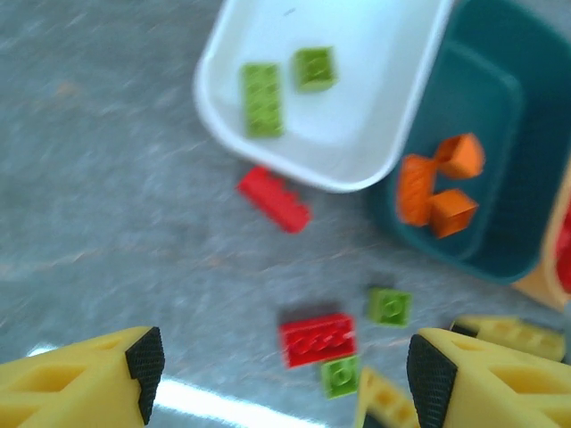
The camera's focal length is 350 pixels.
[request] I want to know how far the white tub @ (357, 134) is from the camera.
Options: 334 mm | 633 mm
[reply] 334 mm
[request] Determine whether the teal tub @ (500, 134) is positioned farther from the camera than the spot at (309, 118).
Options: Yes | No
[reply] Yes
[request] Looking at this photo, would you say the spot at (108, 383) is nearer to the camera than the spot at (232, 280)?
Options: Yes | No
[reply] Yes
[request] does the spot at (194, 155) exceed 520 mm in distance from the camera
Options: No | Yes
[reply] No
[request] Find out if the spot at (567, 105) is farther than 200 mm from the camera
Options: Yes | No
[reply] Yes
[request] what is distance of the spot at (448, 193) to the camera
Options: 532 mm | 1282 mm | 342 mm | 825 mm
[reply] 342 mm
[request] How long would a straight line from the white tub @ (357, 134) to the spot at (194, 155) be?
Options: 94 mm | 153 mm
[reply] 153 mm
